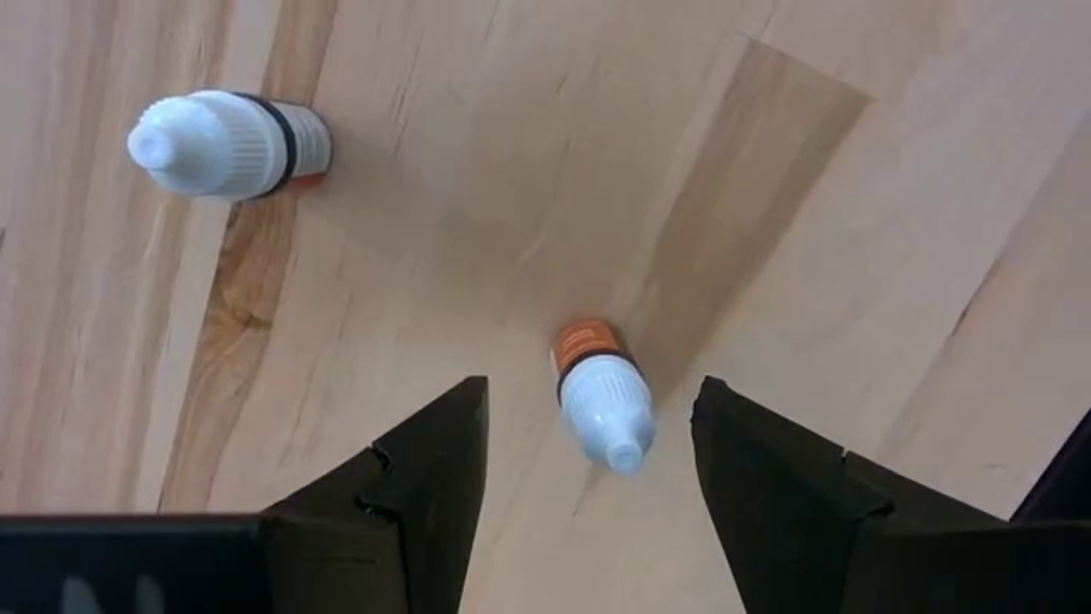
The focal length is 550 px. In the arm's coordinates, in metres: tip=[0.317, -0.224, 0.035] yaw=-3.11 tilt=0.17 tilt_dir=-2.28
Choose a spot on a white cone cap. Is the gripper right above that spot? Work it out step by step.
White cone cap: pixel (600, 393)
Spot straight below the gripper: (600, 408)
Offset right in the picture ≈ -0.001 m
Offset up in the picture ≈ 0.004 m
Picture right, in the arm's axes = (cos(yaw), sin(yaw)) = (cos(-3.11), sin(-3.11)) = (-1.000, -0.032)
Picture up, in the arm's axes = (-sin(yaw), cos(yaw)) = (0.032, -1.000)
Move = offset right × picture right + offset up × picture up = -0.001 × (-1.000, -0.032) + 0.004 × (0.032, -1.000) = (0.001, -0.004) m
Target = tip + move = (0.317, -0.224) + (0.001, -0.004) = (0.318, -0.228) m
Distance to move = √(0.001² + (-0.004)²) = 0.004 m
Lined up (within 0.02 m)? 0.004 < 0.02, so yes
